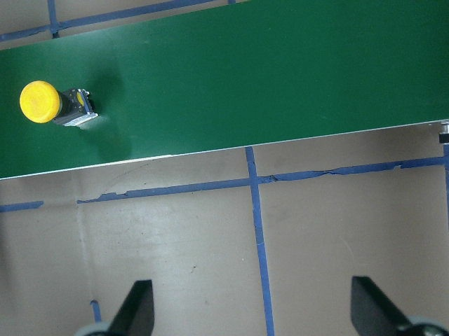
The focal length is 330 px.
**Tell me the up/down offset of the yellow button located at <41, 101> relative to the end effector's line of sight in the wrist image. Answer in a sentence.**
Go 10.3 centimetres up.

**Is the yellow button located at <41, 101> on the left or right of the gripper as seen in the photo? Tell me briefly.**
Left, I think.

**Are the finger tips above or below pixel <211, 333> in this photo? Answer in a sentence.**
In the photo, the finger tips are above pixel <211, 333>.

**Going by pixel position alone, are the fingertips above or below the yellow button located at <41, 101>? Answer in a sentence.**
In the picture, the fingertips are below the yellow button located at <41, 101>.

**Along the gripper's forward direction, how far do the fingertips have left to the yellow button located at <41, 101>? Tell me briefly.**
About 15.2 centimetres.

